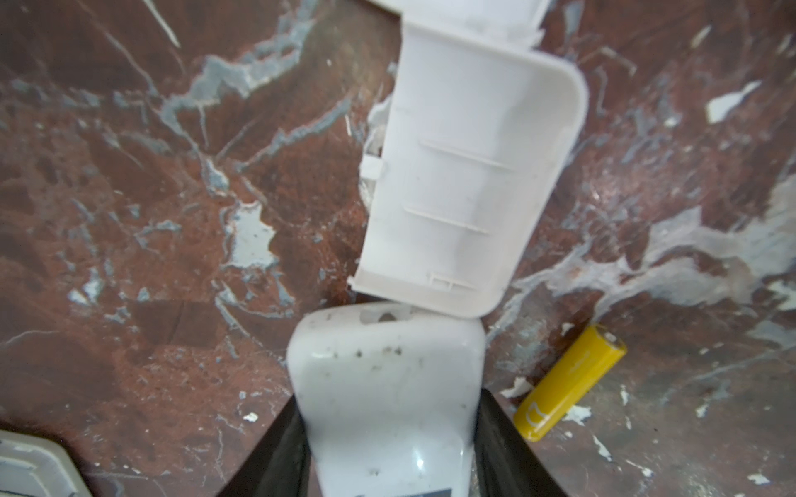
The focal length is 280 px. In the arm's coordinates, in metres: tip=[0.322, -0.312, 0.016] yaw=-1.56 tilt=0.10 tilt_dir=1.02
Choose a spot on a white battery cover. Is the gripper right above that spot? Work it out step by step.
White battery cover: at (470, 172)
Spot straight below the gripper: (394, 408)
Error right in the image ≈ 0.018 m
Error up in the image ≈ 0.074 m
Image right, in the arm's axes = (cos(yaw), sin(yaw)) = (cos(-1.56), sin(-1.56)) = (0.011, -1.000)
Image up, in the arm's axes = (-sin(yaw), cos(yaw)) = (1.000, 0.011)
Move = error right × image right + error up × image up = 0.018 × (0.011, -1.000) + 0.074 × (1.000, 0.011) = (0.074, -0.017) m
Target = tip + move = (0.322, -0.312) + (0.074, -0.017) = (0.396, -0.329) m
Distance to move = √(0.074² + (-0.017)²) = 0.076 m
Lined up (within 0.02 m)? 0.076 ≥ 0.02, so no
